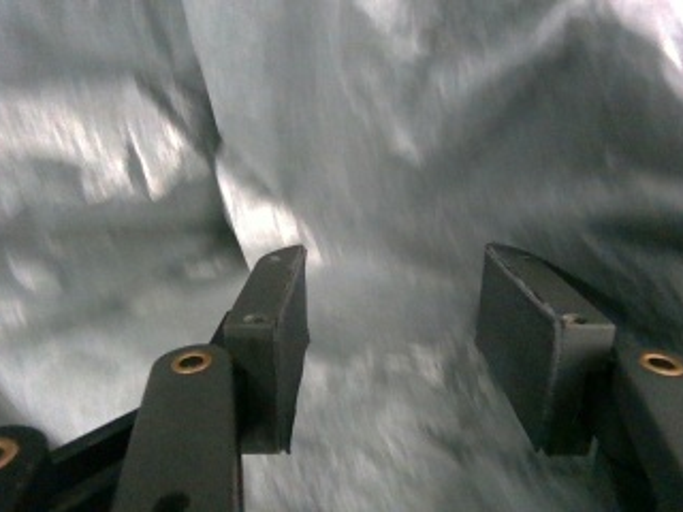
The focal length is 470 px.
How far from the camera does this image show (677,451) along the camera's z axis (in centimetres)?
5.3

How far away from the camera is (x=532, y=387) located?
80 mm

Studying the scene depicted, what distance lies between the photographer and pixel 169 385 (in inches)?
2.59

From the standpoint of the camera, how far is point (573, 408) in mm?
75

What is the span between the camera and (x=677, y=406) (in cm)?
6.0

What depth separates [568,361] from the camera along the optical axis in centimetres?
7.2

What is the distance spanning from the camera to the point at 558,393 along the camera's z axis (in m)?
0.074

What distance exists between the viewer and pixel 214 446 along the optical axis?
5.5cm

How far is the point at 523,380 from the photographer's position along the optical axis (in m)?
0.083
